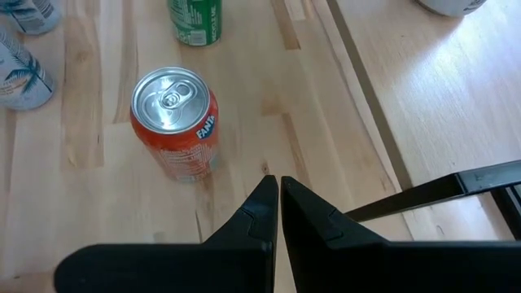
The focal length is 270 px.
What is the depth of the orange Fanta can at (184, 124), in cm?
19.0
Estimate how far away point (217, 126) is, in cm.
21.0
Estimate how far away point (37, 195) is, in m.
0.262
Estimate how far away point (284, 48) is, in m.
0.372
